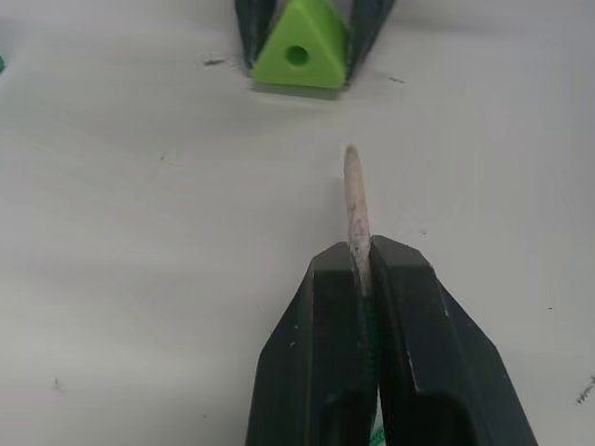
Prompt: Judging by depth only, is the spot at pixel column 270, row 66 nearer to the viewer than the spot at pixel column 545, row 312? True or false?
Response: false

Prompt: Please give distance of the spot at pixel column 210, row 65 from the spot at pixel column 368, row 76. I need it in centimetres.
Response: Best guess: 5.8 cm.

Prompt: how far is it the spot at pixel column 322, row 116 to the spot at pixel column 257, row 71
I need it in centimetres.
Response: approx 2.7 cm

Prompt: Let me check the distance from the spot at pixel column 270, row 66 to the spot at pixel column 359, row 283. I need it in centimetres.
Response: I'd say 9.9 cm.

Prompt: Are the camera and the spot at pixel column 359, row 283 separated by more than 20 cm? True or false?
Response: false

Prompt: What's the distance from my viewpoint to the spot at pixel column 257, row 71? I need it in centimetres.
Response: About 15.3 cm.

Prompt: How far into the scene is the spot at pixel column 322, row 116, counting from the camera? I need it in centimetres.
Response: About 15.1 cm.

